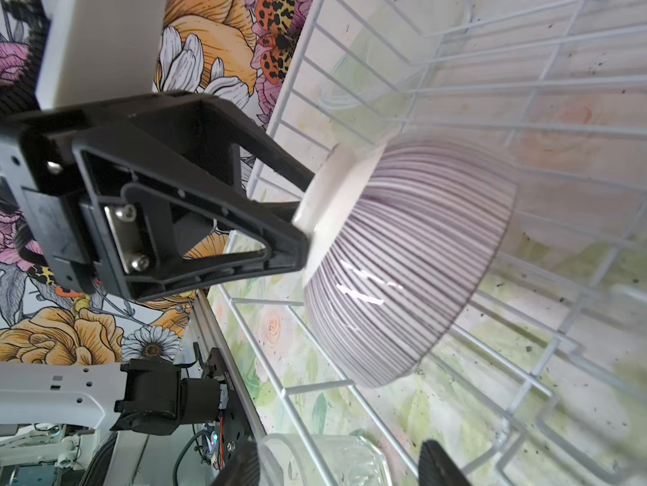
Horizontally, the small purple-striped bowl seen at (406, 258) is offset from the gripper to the right.
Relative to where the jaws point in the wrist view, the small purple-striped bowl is five centimetres up.
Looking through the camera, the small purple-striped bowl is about nine centimetres away.
